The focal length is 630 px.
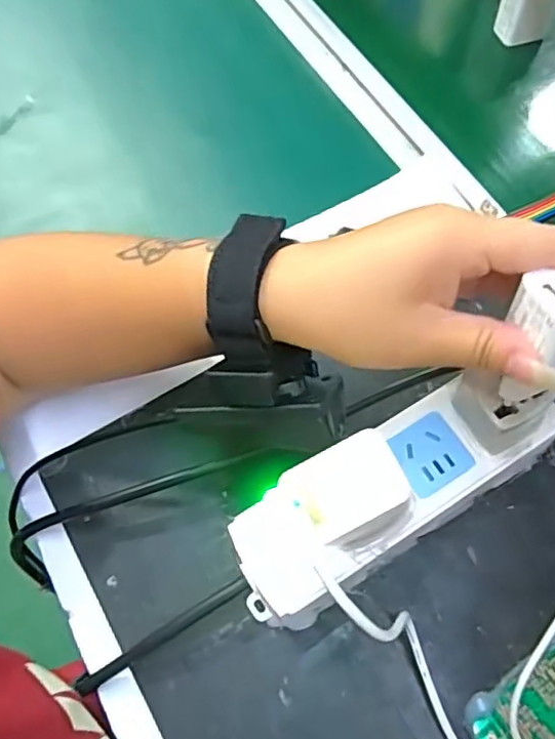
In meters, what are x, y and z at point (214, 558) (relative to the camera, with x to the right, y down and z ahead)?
(-0.030, 0.096, 0.322)

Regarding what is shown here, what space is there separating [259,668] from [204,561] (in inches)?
2.28

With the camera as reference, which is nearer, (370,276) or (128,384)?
(370,276)

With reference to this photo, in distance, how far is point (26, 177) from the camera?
0.449m

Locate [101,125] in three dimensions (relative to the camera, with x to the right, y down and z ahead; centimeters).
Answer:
(-12.3, -17.3, 46.8)

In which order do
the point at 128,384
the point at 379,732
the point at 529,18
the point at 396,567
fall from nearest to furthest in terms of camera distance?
the point at 379,732 < the point at 396,567 < the point at 128,384 < the point at 529,18

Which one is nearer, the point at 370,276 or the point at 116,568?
the point at 370,276

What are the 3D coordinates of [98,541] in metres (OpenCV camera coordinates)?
(-0.088, 0.088, 0.331)

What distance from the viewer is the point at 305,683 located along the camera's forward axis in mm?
292

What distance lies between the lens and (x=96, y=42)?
0.513 metres

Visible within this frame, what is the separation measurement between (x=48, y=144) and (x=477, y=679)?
1.414 ft

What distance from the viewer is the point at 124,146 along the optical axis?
45.9 cm

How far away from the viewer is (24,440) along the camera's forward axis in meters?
0.359

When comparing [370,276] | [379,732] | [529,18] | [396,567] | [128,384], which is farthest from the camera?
[529,18]

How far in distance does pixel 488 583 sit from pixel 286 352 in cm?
15.3

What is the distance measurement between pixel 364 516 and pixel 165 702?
6.41 inches

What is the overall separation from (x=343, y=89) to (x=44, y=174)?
22.8 cm

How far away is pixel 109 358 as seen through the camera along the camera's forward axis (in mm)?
319

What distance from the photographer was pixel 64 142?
1.511ft

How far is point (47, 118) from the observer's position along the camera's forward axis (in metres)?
0.475

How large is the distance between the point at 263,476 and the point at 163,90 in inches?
12.19

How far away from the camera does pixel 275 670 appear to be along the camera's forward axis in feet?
0.968
